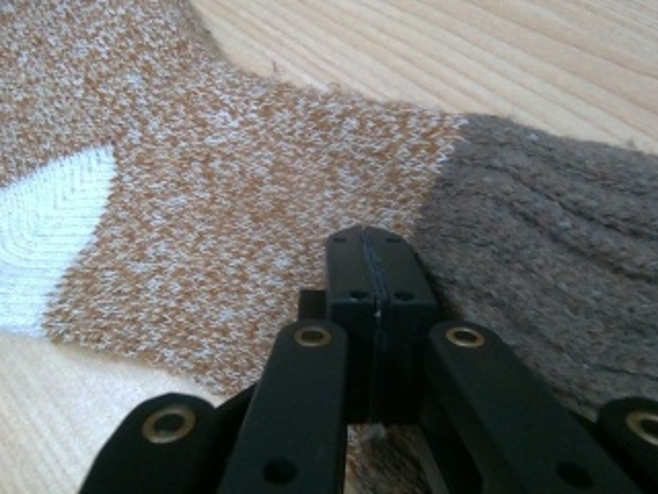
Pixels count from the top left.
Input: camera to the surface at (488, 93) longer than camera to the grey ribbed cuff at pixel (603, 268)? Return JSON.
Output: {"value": true}
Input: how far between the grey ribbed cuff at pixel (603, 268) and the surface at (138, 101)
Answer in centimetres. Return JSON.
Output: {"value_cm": 14.2}
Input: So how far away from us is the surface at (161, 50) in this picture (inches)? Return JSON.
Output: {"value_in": 6.2}
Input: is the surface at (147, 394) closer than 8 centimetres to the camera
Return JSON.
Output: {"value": false}
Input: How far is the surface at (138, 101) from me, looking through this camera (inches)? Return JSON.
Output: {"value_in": 5.7}
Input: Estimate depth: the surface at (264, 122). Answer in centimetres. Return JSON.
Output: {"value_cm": 13.7}
